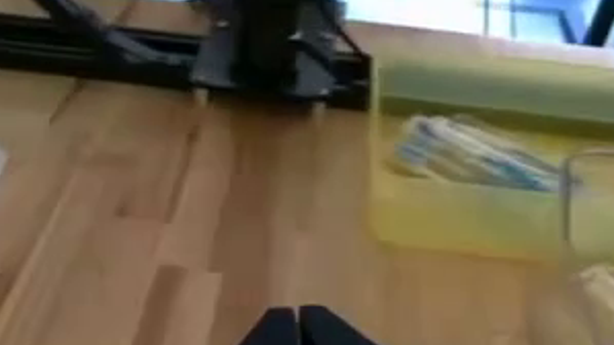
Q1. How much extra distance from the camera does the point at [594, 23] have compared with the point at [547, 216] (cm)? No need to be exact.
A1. Close to 213 centimeters.

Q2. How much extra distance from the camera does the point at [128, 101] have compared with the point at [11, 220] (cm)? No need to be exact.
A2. Close to 13 centimeters.

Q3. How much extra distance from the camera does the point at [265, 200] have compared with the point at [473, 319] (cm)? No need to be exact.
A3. Close to 7 centimeters.

